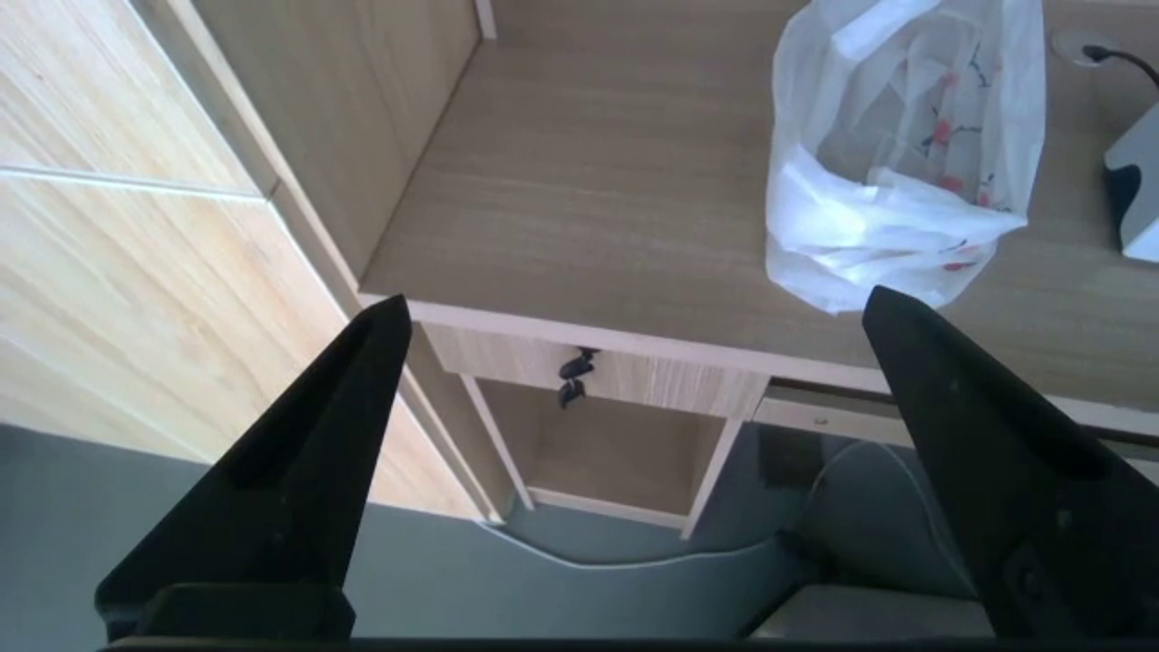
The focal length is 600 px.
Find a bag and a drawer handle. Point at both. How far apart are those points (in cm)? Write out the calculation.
Bag: pixel (906, 147), depth ~ 51.5 cm
Drawer handle: pixel (573, 372), depth ~ 47.5 cm
Difference in the image plane ~ 34.3 cm
Depth difference = 51.5 - 47.5 = 4.0 cm
Distance = sqrt(difference in the image plane**2 + depth difference**2) = sqrt(34.3**2 + 4.0**2) = 34.5 cm
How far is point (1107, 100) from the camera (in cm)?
54.8
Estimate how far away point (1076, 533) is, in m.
0.076
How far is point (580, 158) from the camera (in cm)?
52.9
